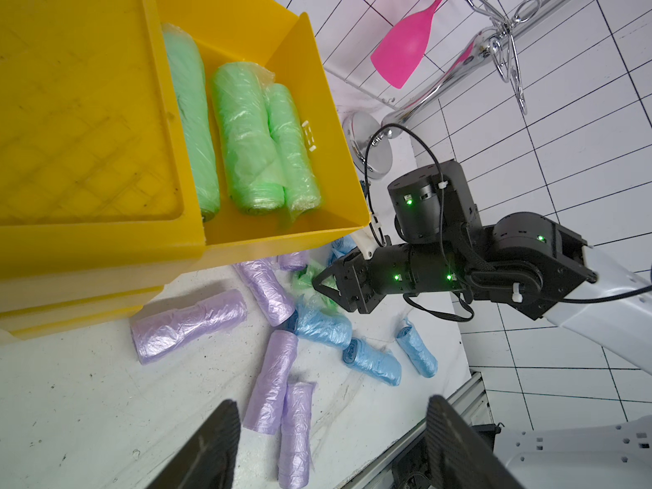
Taken left-right from the claw, the light green roll seen at (303,194) is located 18 millimetres to the left.
Seen from the camera, the light green roll seen at (303,194) lies at a depth of 227 millimetres.
In the tool frame, the up-or-down offset from the tool line to the light green roll seen at (303,194) is 23 millimetres up.
